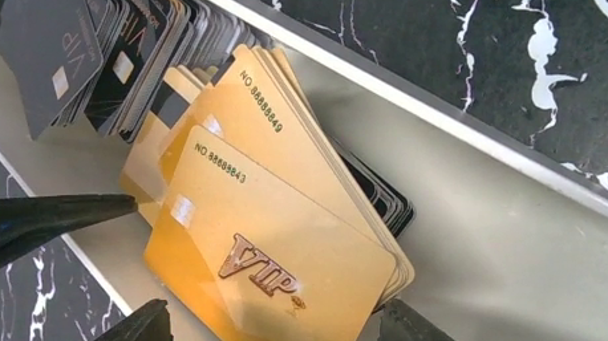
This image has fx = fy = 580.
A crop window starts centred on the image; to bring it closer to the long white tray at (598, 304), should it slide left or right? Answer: Right
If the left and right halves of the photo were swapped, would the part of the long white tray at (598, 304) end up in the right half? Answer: No
